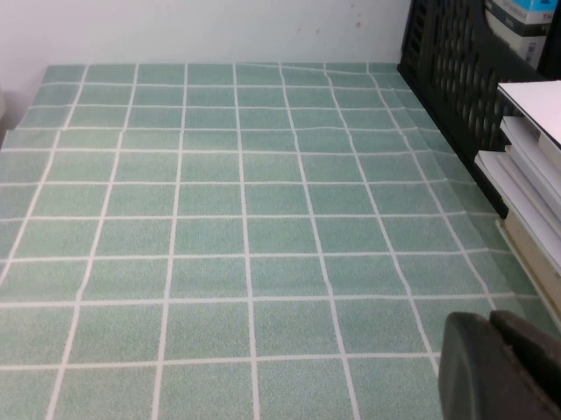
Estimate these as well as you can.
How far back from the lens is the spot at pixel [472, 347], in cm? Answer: About 9.5 centimetres.
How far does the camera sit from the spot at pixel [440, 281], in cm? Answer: About 35.5 centimetres.
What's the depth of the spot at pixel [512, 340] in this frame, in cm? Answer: About 9.8 centimetres.
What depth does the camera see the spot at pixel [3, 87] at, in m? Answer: About 0.571 metres.
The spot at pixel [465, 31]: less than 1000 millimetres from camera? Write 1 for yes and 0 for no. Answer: 1
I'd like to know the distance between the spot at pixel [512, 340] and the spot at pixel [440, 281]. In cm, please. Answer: About 26.6 centimetres.
